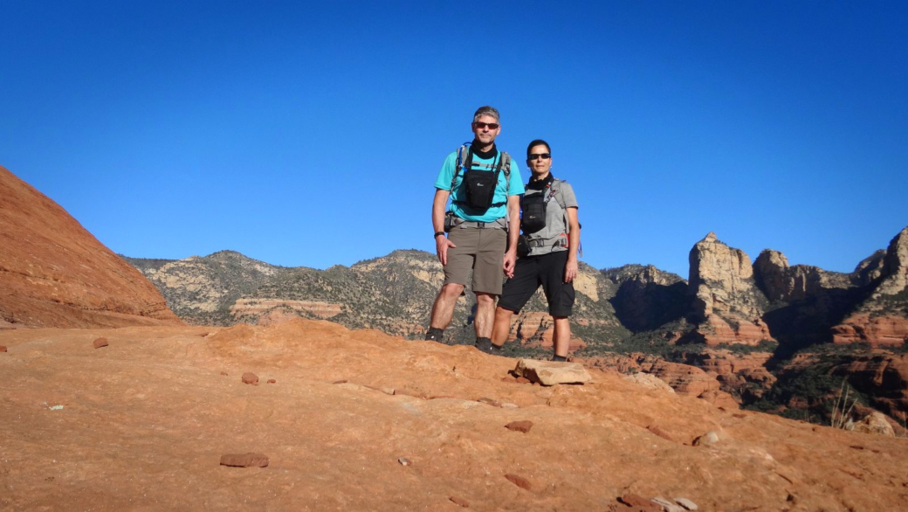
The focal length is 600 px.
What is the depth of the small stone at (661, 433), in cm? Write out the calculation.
Endpoints: (647, 426), (673, 440)
True size: about 23.0 cm
Apparent size = sqrt((673 - 647)^2 + (440 - 426)^2) = 30 px
Distance from the camera = focal length * true size / apparent size = 600 * 23.0 / 30 = 460.0 cm
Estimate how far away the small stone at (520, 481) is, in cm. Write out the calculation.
Endpoints: (504, 474), (531, 488)
True size: about 16.5 cm
Apparent size = sqrt((531 - 504)^2 + (488 - 474)^2) = 30 px
Distance from the camera = focal length * true size / apparent size = 600 * 16.5 / 30 = 330.0 cm
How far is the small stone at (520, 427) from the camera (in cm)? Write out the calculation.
Endpoints: (504, 426), (532, 426)
True size: about 19.9 cm
Apparent size = 532 - 504 = 28 px
Distance from the camera = focal length * true size / apparent size = 600 * 19.9 / 28 = 426.4 cm
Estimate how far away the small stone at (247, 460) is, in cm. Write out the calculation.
Endpoints: (219, 460), (269, 460)
True size: about 23.7 cm
Apparent size = 269 - 219 = 50 px
Distance from the camera = focal length * true size / apparent size = 600 * 23.7 / 50 = 284.4 cm
